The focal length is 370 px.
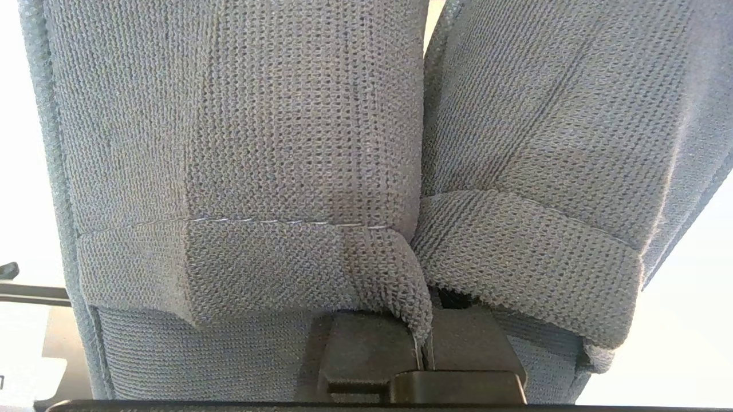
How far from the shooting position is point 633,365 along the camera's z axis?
0.598 metres

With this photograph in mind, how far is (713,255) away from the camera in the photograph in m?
0.615

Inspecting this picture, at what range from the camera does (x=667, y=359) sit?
1.971ft

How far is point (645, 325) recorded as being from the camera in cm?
60.3

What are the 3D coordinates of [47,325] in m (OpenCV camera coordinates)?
(-0.288, 0.106, 0.333)

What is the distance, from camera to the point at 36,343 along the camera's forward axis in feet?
1.091

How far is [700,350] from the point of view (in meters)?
0.604

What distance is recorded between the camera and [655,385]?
1.959 ft

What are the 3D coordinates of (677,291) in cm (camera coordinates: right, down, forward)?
(52.1, 13.9, 60.9)

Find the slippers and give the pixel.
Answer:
(321, 149)

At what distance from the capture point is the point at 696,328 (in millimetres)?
606
